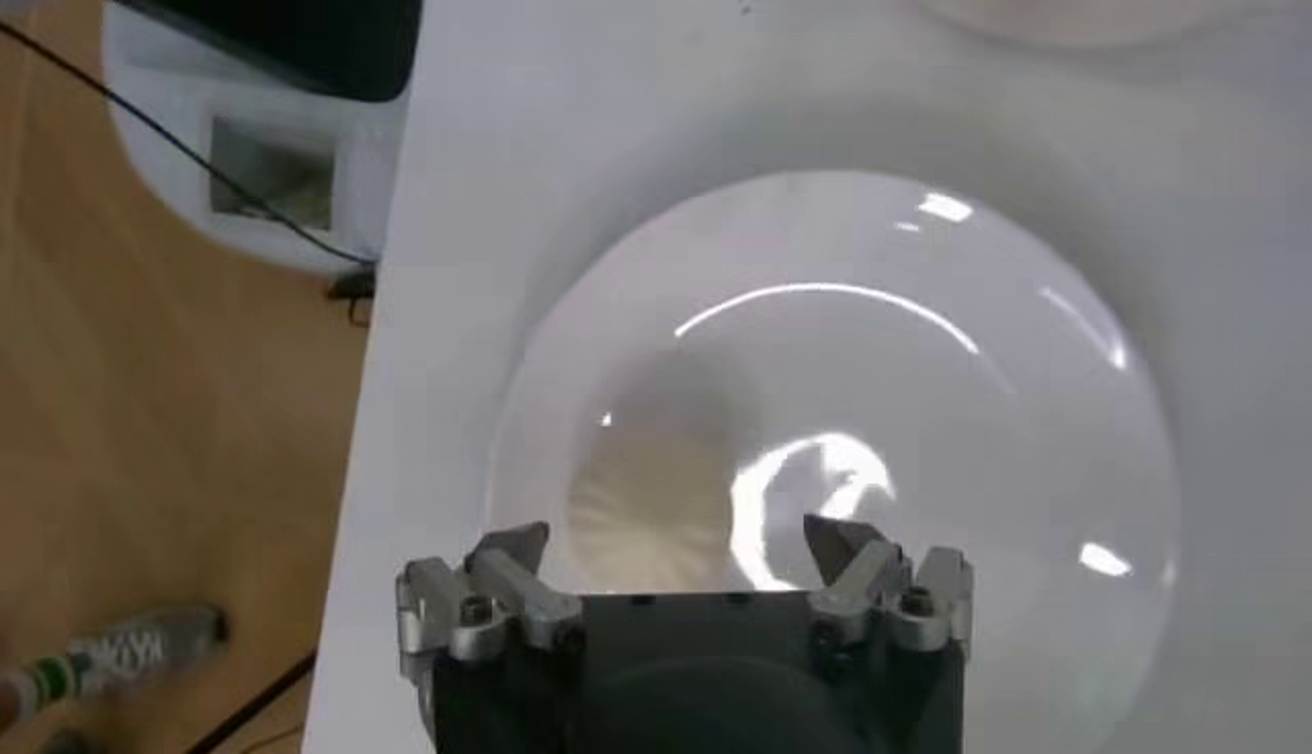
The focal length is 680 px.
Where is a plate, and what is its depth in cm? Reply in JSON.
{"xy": [831, 349], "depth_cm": 32.7}
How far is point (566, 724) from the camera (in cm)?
12.8
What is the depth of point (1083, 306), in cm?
30.2
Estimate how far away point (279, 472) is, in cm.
112.2
